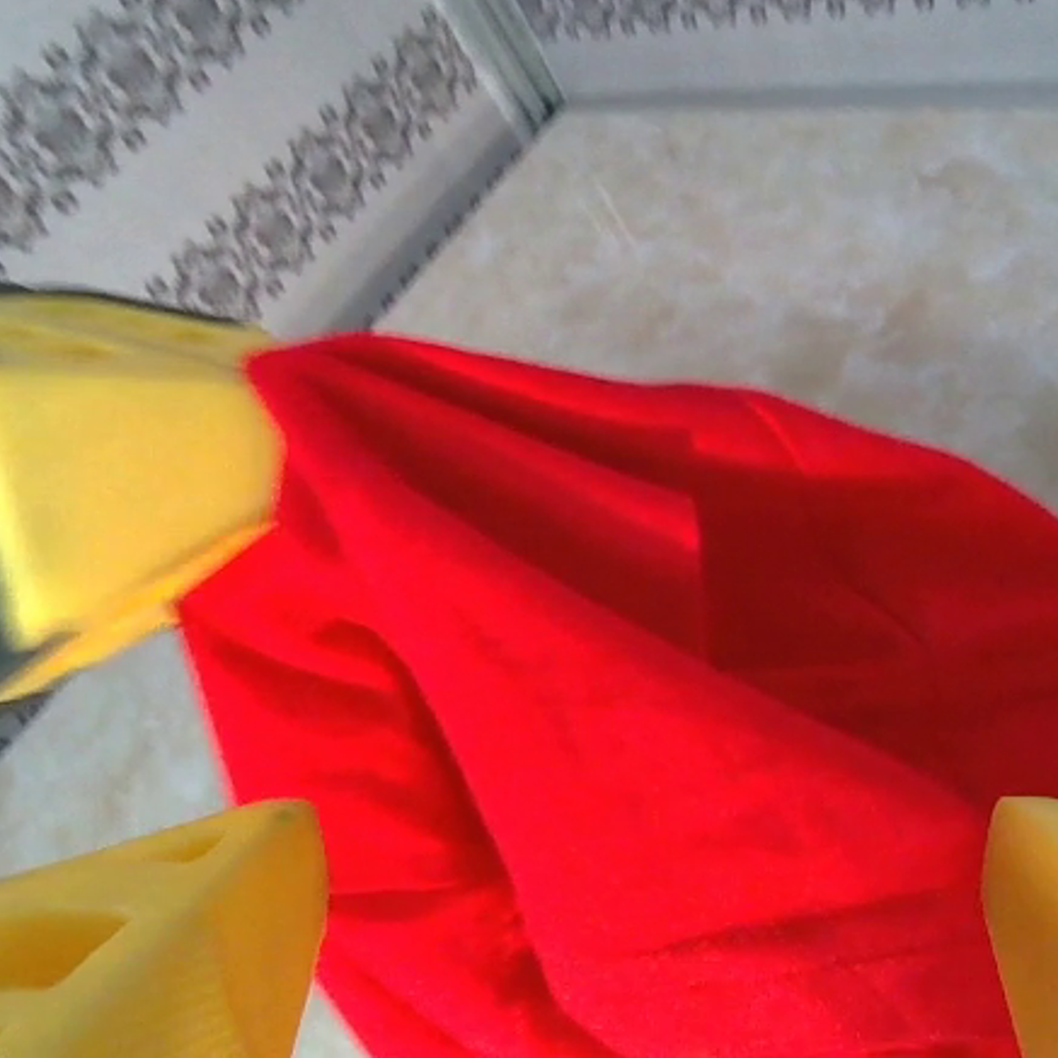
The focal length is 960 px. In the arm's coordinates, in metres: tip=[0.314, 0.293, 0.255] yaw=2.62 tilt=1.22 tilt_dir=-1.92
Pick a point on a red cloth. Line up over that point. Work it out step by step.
Red cloth: pixel (652, 688)
Where the gripper would land: (800, 965)
Gap right in the image ≈ -0.005 m
Gap up in the image ≈ 0.025 m
Image right, in the arm's axes = (cos(yaw), sin(yaw)) = (cos(2.62), sin(2.62)) = (-0.867, 0.498)
Image up, in the arm's axes = (-sin(yaw), cos(yaw)) = (-0.498, -0.867)
Move = gap right · image right + gap up · image up = -0.005 · (-0.867, 0.498) + 0.025 · (-0.498, -0.867) = (-0.008, -0.024) m
New position = tip + move = (0.314, 0.293) + (-0.008, -0.024) = (0.306, 0.269) m
Distance to move = √((-0.008)² + (-0.024)²) = 0.025 m
Lined up to begin with (within 0.02 m)? 0.025 ≥ 0.02, so no
